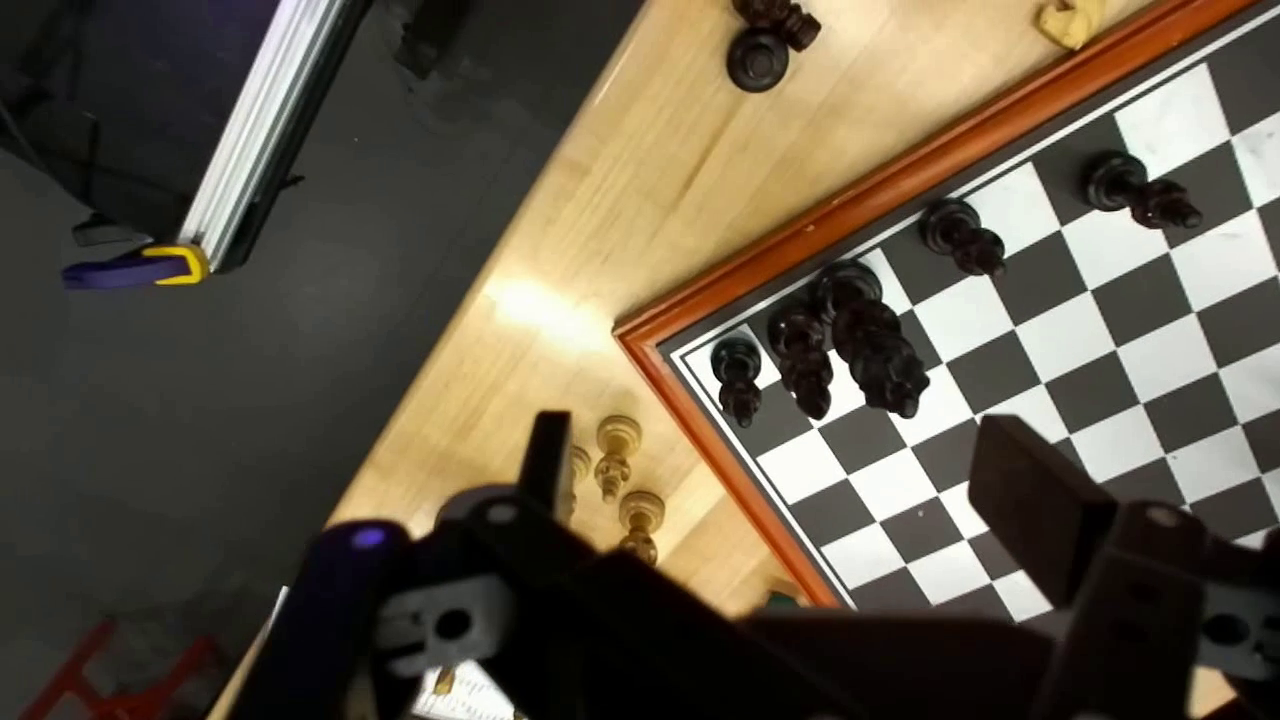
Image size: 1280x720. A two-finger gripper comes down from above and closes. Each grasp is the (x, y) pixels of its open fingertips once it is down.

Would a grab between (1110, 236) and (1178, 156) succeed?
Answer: Yes

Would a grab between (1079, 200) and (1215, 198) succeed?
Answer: Yes

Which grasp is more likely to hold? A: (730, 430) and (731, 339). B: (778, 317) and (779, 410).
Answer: A

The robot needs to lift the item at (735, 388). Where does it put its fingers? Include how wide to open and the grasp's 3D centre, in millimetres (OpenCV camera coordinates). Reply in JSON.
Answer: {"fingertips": [[725, 332], [749, 435]], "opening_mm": 61, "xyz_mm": [50, 13, 377]}

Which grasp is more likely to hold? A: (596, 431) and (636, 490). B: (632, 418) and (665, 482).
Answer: A

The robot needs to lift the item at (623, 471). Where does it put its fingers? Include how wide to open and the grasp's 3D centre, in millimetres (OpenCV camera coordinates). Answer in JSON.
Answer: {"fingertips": [[585, 471], [645, 455]], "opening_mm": 38, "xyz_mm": [-15, 60, 427]}

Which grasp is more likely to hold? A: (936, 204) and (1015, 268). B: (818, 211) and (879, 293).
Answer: A

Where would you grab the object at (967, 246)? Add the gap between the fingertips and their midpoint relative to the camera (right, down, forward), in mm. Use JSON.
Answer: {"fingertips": [[930, 199], [1009, 284]], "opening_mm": 58, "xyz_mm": [151, -54, 335]}

